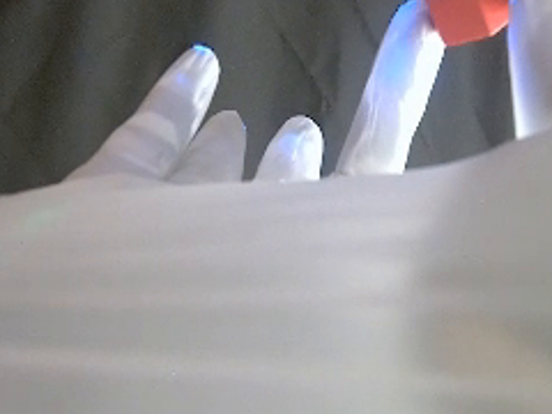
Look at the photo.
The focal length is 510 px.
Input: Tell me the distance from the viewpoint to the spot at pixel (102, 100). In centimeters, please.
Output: 53.1 cm
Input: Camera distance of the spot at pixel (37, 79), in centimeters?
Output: 51.4 cm
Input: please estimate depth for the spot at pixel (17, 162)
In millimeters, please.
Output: 529 mm
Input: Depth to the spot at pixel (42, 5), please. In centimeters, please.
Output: 49.9 cm
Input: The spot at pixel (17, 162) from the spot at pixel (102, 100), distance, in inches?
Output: 4.0 in
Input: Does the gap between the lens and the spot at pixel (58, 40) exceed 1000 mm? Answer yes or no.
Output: no
